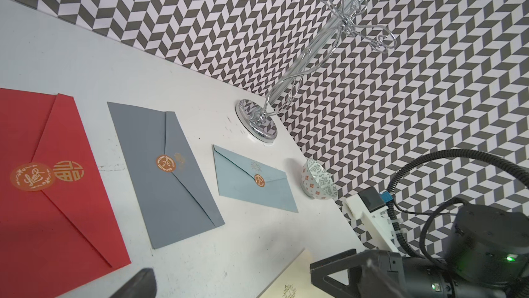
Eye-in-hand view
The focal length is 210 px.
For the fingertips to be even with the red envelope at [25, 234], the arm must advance 7.1 cm.
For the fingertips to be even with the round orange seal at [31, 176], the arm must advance 11.5 cm.
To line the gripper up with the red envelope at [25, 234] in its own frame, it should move 19.4 cm left and 5.4 cm down.
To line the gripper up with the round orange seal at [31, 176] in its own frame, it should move 21.5 cm left and 2.6 cm down.
